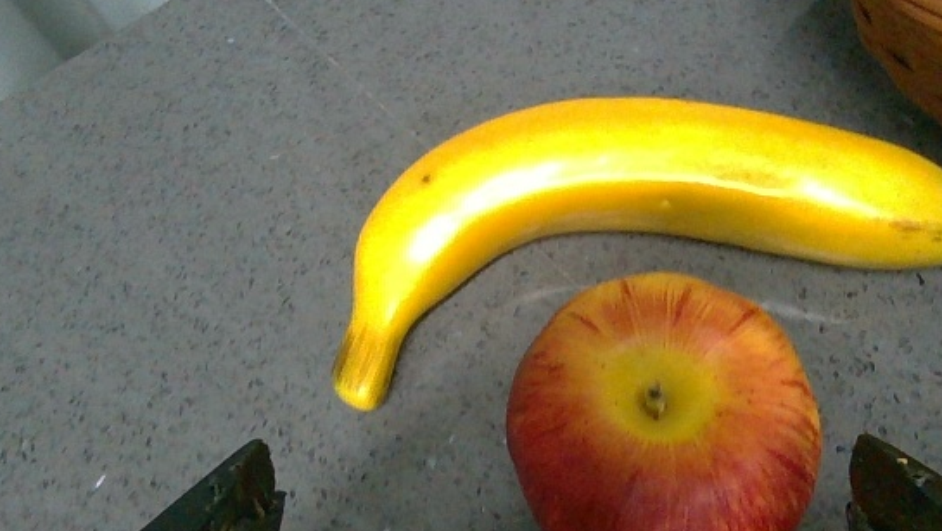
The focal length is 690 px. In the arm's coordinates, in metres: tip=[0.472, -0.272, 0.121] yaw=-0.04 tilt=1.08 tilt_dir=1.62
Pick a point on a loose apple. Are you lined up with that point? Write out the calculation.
Loose apple: pixel (662, 431)
Going straight down, the gripper lands at: (558, 519)
Gap right in the picture ≈ 0.021 m
Gap up in the picture ≈ 0.015 m
Picture right, in the arm's axes = (cos(yaw), sin(yaw)) = (cos(-0.04), sin(-0.04)) = (0.999, -0.040)
Picture up, in the arm's axes = (-sin(yaw), cos(yaw)) = (0.040, 0.999)
Move = gap right · picture right + gap up · picture up = 0.021 · (0.999, -0.040) + 0.015 · (0.040, 0.999) = (0.022, 0.014) m
New position = tip + move = (0.472, -0.272) + (0.022, 0.014) = (0.494, -0.258) m
Distance to move = √(0.022² + 0.014²) = 0.026 m
Lined up (within 0.02 m)? 0.026 ≥ 0.02, so no
